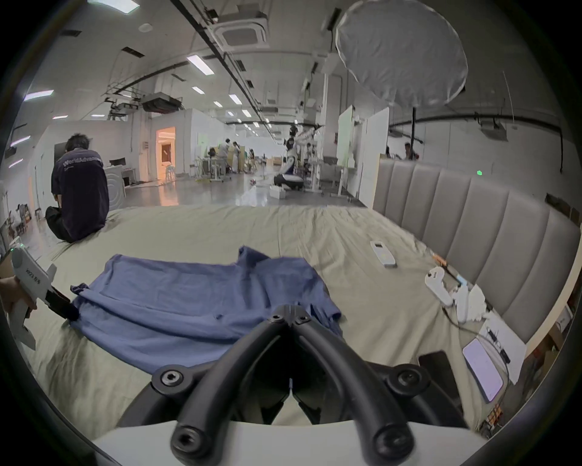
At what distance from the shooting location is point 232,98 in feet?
18.37

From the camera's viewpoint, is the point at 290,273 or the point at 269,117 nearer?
the point at 290,273

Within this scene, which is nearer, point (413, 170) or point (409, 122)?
point (413, 170)

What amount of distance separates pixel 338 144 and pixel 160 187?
5546 millimetres

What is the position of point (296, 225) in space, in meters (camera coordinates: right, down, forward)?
(0.020, -0.035, 0.730)

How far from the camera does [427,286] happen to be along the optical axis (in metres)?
0.37

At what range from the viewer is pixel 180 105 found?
4822 mm

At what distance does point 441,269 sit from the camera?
366 millimetres

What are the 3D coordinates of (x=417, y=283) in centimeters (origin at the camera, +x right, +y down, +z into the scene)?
(35.7, 14.2, 39.0)

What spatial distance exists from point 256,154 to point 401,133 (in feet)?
24.41

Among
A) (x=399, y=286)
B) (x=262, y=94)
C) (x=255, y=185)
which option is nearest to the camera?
(x=399, y=286)

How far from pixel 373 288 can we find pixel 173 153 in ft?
26.57

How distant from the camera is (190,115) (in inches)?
199.24

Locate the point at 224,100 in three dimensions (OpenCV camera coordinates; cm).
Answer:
(-287.9, -570.6, 562.1)

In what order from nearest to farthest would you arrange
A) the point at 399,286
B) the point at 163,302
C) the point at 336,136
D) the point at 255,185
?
1. the point at 163,302
2. the point at 399,286
3. the point at 255,185
4. the point at 336,136

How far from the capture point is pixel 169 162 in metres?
5.72

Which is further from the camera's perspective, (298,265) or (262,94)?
(262,94)

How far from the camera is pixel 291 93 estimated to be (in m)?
5.84

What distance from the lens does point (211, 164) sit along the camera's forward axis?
5355mm

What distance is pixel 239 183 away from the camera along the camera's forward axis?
4.66m

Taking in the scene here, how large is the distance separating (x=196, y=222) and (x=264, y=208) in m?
0.37

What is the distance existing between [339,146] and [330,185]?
1.33m

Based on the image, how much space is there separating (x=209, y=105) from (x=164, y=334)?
8.54 meters
